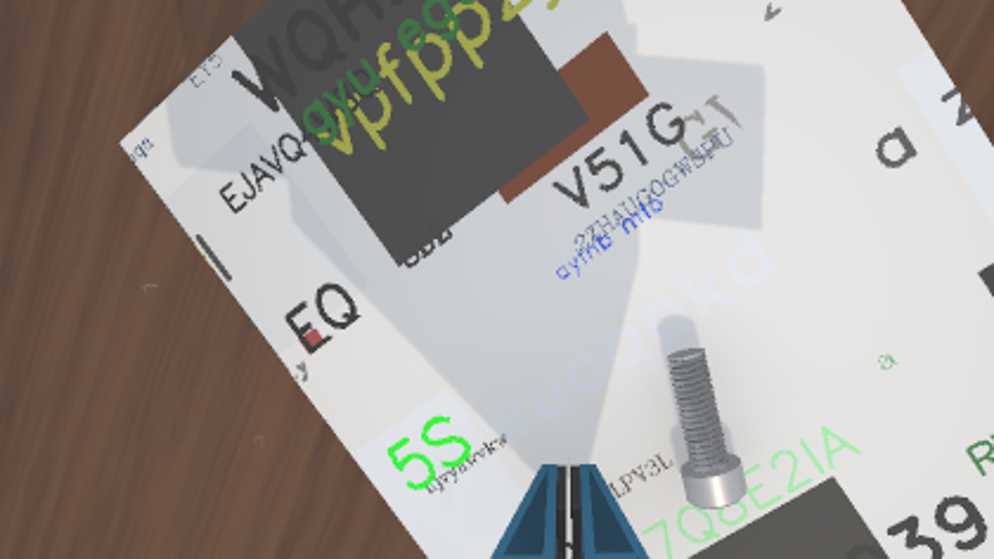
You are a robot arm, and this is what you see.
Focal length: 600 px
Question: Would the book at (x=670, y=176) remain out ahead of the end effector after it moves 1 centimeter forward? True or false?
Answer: true

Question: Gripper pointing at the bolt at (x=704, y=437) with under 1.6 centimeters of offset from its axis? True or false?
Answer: false

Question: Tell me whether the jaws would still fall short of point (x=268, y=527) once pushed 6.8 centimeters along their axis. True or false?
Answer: false

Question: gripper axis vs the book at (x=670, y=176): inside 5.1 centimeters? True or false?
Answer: false

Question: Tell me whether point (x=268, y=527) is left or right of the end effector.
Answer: left

